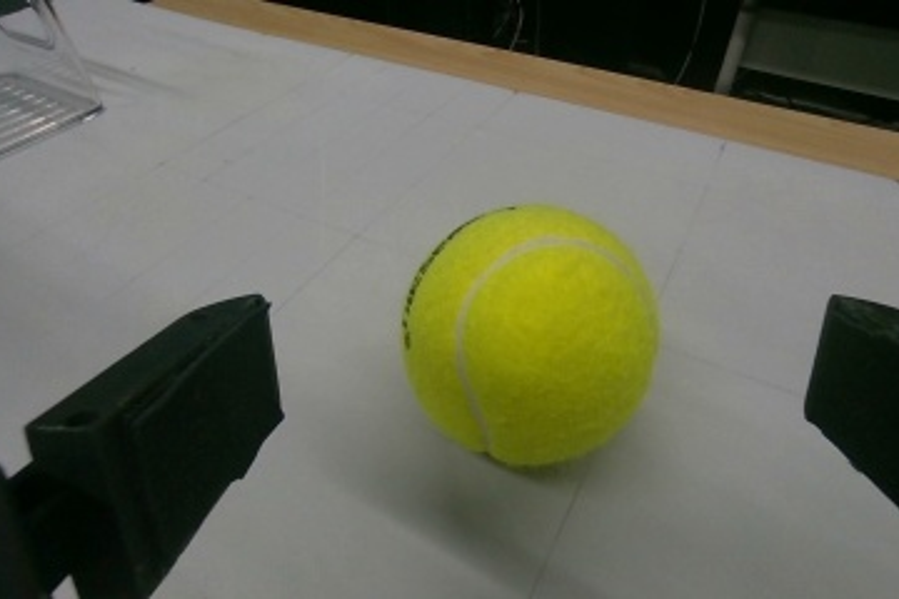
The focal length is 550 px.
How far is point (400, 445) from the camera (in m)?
0.157
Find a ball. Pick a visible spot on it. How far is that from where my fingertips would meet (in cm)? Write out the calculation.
Where the fingertips would meet: at (538, 330), depth ≈ 11.2 cm
Ball: at (530, 335), depth ≈ 11.1 cm
Ahead = object depth - fingertip depth = 11.1 - 11.2 = -0.1 cm
Right of the fingertips ≈ -0.2 cm
Down from the fingertips ≈ 0.1 cm
Distance = √(ahead² + right² + down²) = √((-0.1)² + (-0.2)² + 0.1²) = 0.2 cm
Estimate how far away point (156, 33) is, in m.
0.373
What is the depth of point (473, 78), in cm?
35.3
